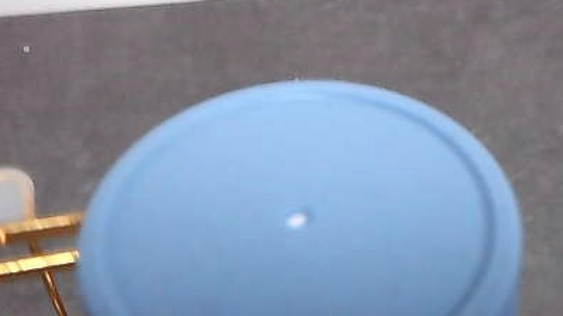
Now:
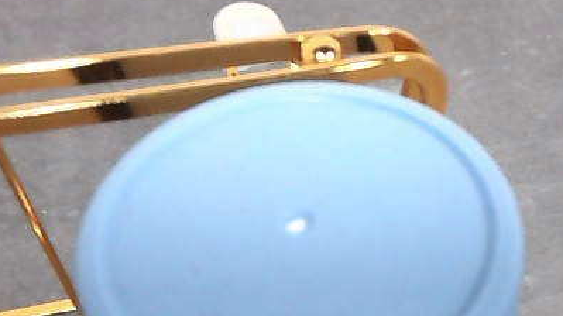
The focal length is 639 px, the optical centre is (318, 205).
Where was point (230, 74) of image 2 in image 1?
hidden
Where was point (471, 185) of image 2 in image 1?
moved
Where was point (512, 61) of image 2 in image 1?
hidden
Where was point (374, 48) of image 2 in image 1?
moved
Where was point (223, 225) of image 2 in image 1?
moved
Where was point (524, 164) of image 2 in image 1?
hidden
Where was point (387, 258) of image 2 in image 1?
moved
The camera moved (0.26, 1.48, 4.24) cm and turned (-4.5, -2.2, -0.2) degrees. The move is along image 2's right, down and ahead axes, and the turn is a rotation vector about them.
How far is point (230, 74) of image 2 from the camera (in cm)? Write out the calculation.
In image 1: hidden, so can't triangulate
Depth ≈ 13.2 cm
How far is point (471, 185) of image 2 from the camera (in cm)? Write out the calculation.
In image 1: it moved, so can't triangulate
Depth ≈ 8.5 cm
